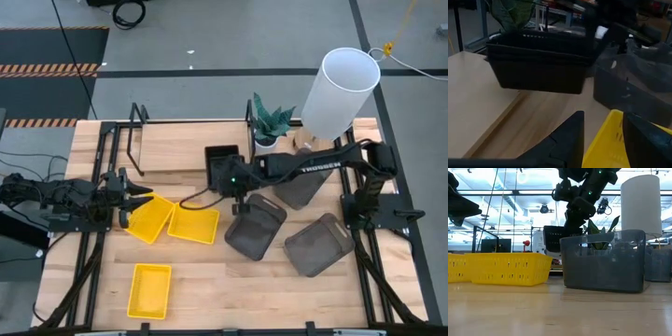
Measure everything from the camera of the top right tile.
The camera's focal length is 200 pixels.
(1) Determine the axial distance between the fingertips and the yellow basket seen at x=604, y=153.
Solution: 0.168m
